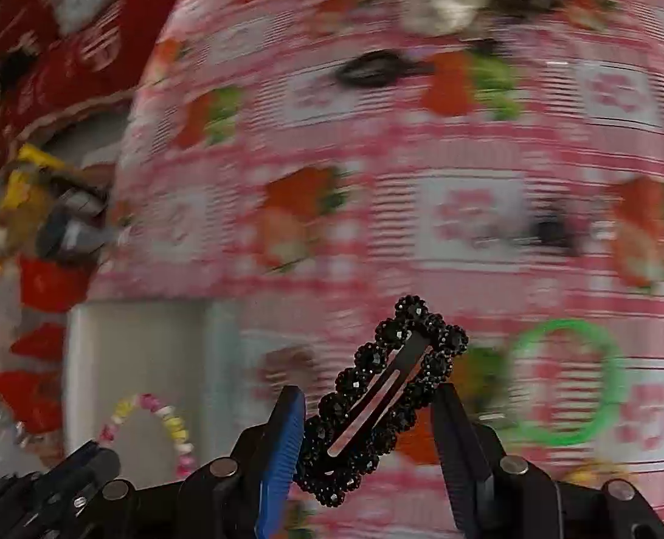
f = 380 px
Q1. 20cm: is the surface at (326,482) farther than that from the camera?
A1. nope

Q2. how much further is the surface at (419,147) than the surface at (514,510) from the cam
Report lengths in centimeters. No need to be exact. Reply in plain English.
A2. In this image, the surface at (419,147) is behind the surface at (514,510) by roughly 20cm.

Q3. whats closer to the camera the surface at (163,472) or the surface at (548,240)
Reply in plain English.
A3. Weighing the surface at (163,472) against the surface at (548,240) for camera distance, the nearer is the surface at (548,240).

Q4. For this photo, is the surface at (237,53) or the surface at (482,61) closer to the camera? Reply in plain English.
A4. Comparing how far the surface at (237,53) and the surface at (482,61) are from the camera, the nearer is the surface at (482,61).

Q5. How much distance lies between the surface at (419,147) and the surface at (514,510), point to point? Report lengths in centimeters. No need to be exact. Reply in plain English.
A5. From the surface at (419,147) to the surface at (514,510) it is 25cm.

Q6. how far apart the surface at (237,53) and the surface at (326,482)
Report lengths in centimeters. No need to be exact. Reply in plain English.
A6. From the surface at (237,53) to the surface at (326,482) it is 43cm.

